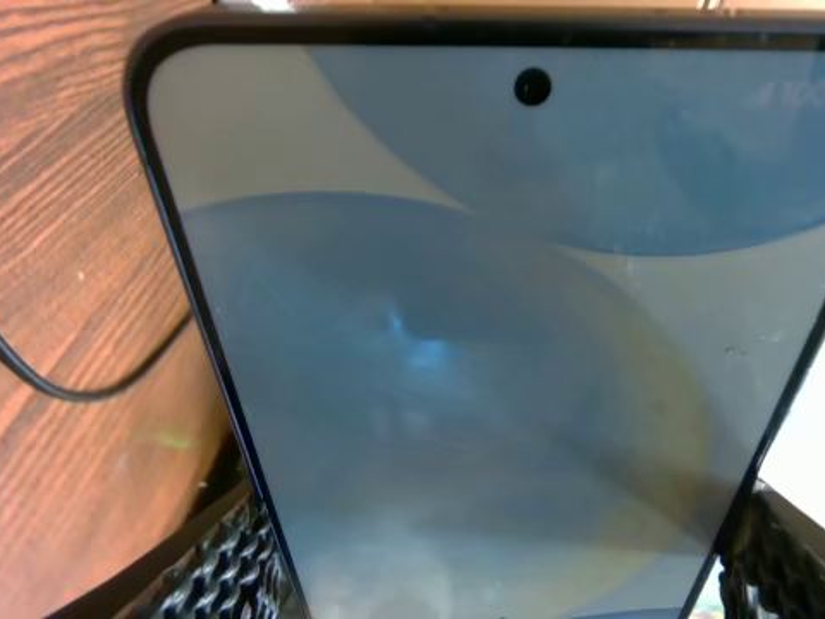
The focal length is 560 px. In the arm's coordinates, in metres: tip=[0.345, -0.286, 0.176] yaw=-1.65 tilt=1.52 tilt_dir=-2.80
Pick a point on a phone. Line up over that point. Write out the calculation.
Phone: pixel (523, 214)
Spot straight below the gripper: (472, 508)
Gap right in the image ≈ 0.046 m
Gap up in the image ≈ 0.030 m
Image right, in the arm's axes = (cos(yaw), sin(yaw)) = (cos(-1.65), sin(-1.65)) = (-0.079, -0.997)
Image up, in the arm's axes = (-sin(yaw), cos(yaw)) = (0.997, -0.079)
Move = gap right × image right + gap up × image up = 0.046 × (-0.079, -0.997) + 0.030 × (0.997, -0.079) = (0.026, -0.048) m
Target = tip + move = (0.345, -0.286) + (0.026, -0.048) = (0.371, -0.334) m
Length of the move = √(0.026² + (-0.048)²) = 0.055 m
Lined up before the move (within 0.02 m)? 0.055 ≥ 0.02, so no
